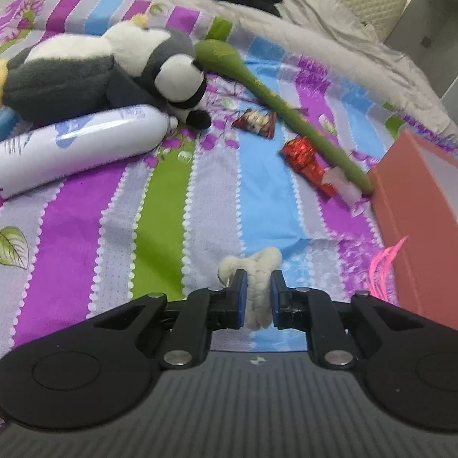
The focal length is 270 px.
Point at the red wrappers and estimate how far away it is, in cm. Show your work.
Pixel: (307, 163)
Edges: (289, 141), (332, 196)
Apparent size = sqrt((332 - 289)**2 + (196 - 141)**2) = 70 px
Real size ~ 10.3 cm
Depth = focal length * real size / apparent size = 270 * 10.3 / 70 = 39.7 cm
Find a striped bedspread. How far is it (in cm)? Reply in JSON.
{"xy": [63, 239], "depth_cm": 20.2}
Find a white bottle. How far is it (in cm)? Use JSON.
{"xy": [78, 148], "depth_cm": 23.0}
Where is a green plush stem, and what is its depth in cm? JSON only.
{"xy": [278, 105], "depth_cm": 44.3}
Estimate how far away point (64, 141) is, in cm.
21.8
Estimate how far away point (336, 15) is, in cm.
85.2
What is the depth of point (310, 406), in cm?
4.4
